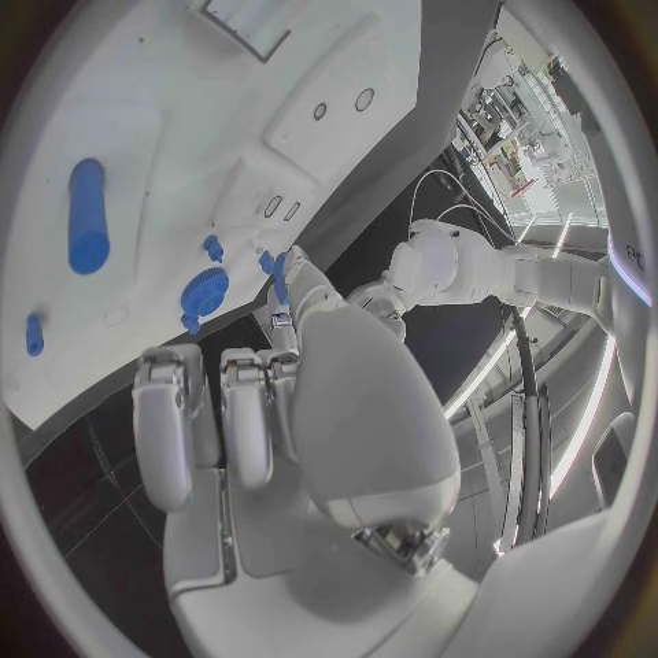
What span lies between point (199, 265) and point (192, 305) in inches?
1.57

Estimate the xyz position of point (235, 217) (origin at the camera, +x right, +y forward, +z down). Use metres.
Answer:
(-0.078, 0.142, -0.079)

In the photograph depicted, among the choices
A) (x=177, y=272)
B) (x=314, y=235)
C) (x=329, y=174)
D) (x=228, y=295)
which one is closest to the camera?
(x=177, y=272)

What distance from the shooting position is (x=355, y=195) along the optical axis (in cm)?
32.1

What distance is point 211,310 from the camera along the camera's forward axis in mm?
204

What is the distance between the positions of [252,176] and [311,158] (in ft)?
0.21

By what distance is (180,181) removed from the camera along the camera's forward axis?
80 millimetres

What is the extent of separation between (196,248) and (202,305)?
0.206 ft

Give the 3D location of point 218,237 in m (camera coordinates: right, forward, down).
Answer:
(-0.101, 0.154, -0.070)

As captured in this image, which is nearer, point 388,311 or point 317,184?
point 317,184

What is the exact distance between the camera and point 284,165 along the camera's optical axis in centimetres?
13.9

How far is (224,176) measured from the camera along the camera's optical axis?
4.18 inches

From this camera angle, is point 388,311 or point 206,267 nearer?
point 206,267

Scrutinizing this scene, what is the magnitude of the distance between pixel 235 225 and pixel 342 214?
0.26 metres

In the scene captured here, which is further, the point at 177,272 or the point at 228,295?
the point at 228,295

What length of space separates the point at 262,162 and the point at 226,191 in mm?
34

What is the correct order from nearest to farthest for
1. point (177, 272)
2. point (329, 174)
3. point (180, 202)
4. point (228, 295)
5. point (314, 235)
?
point (180, 202) → point (177, 272) → point (329, 174) → point (228, 295) → point (314, 235)

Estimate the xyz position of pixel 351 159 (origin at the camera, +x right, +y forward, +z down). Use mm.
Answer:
(37, 202, -177)

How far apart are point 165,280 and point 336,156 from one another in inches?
8.00

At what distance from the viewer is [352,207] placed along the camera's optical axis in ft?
1.19

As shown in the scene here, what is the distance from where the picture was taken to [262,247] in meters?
0.23

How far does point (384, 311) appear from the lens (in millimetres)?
277

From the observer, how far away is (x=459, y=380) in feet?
3.37
